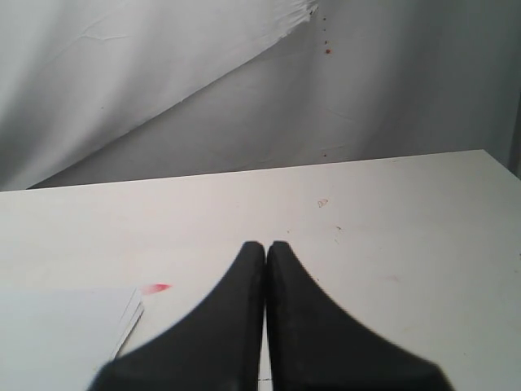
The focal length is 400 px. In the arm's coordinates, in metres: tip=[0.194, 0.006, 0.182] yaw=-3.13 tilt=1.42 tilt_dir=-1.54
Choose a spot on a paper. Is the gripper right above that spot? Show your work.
Paper: pixel (59, 334)
Going straight down, the gripper lands: below the image
Offset right in the image ≈ -0.220 m
Offset up in the image ≈ 0.187 m
Image right, in the arm's axes = (cos(yaw), sin(yaw)) = (cos(-3.13), sin(-3.13)) = (-1.000, -0.012)
Image up, in the arm's axes = (-sin(yaw), cos(yaw)) = (0.012, -1.000)
Move = offset right × image right + offset up × image up = -0.220 × (-1.000, -0.012) + 0.187 × (0.012, -1.000) = (0.222, -0.184) m
New position = tip + move = (0.194, 0.006) + (0.222, -0.184) = (0.416, -0.178) m
Length of the move = √(0.222² + (-0.184)²) = 0.288 m
Lined up (within 0.02 m)? 0.288 ≥ 0.02, so no
